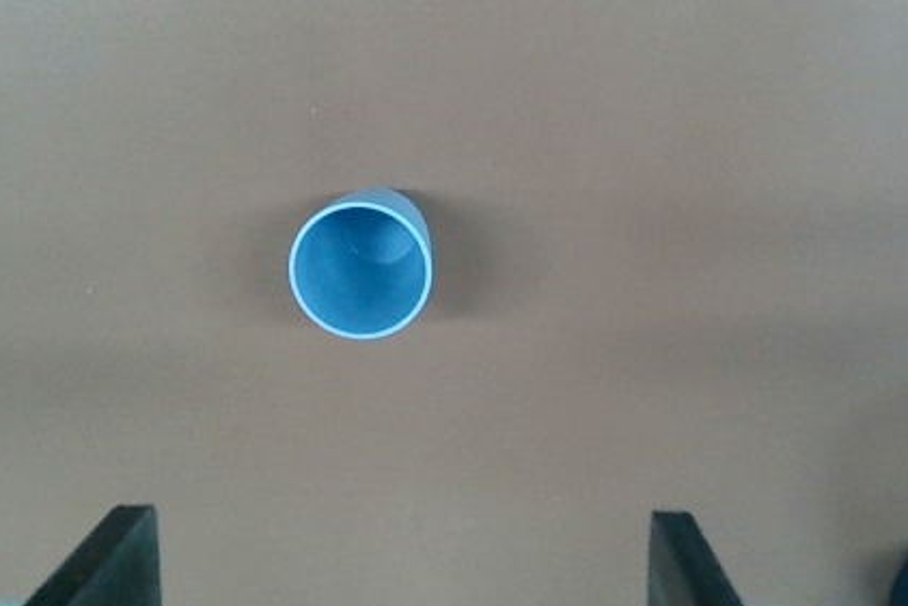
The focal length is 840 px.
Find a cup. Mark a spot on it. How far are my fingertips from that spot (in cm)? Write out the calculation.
Where the fingertips would meet: at (412, 531), depth ≈ 16.4 cm
Cup: at (363, 251), depth ≈ 56.0 cm
Ahead = object depth - fingertip depth = 56.0 - 16.4 = 39.6 cm
Right of the fingertips ≈ -5.9 cm
Down from the fingertips ≈ -4.4 cm
Straight-line distance = sqrt(ahead^2 + right^2 + down^2) = sqrt(39.6^2 + (-5.9)^2 + (-4.4)^2) = 40.3 cm
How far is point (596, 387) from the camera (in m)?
0.582
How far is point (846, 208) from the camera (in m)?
0.549
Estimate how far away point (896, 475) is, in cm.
59.3
